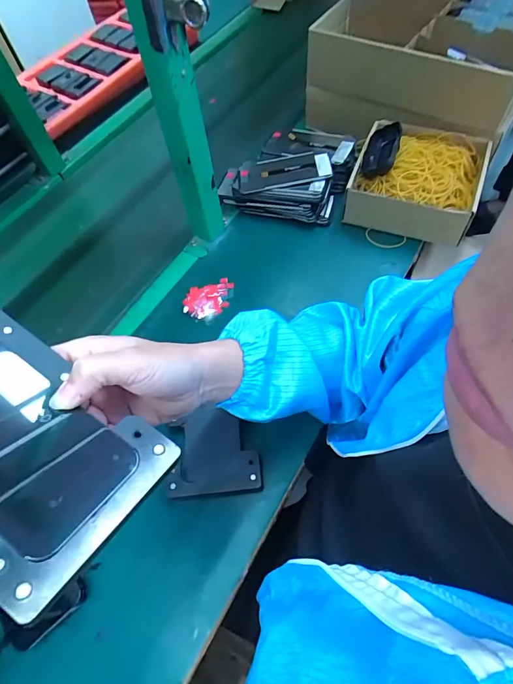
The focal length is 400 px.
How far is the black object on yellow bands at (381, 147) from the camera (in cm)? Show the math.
Edges: (392, 122), (372, 178)
True size ≈ 9.6 cm
Apparent size = sqrt((392 - 372)^2 + (178 - 122)^2) = 59 px
Distance from the camera = focal length * true size / apparent size = 400 * 9.6 / 59 = 65.1 cm
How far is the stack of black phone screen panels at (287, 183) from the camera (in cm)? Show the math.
Edges: (223, 177), (349, 177)
True size ≈ 22.5 cm
Apparent size = 349 - 223 = 126 px
Distance from the camera = focal length * true size / apparent size = 400 * 22.5 / 126 = 71.4 cm
